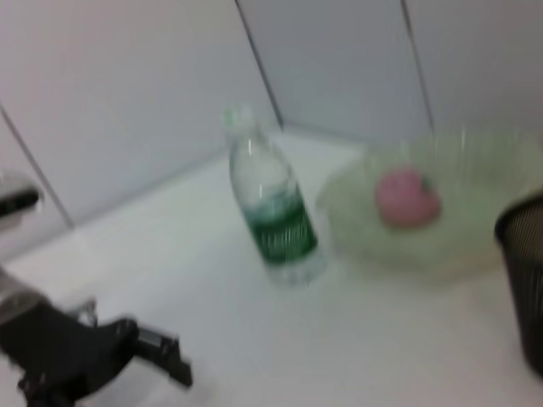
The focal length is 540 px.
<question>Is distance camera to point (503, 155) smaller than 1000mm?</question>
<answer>Yep</answer>
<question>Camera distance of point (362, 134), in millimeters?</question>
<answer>Maybe 770mm.</answer>
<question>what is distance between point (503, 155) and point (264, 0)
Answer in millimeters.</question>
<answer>Looks like 453mm.</answer>
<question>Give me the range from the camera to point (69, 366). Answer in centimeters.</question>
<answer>34.8cm.</answer>
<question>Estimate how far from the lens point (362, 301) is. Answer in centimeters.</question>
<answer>45.3cm.</answer>
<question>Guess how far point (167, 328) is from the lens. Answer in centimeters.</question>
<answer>The camera is 51.2cm from point (167, 328).</answer>
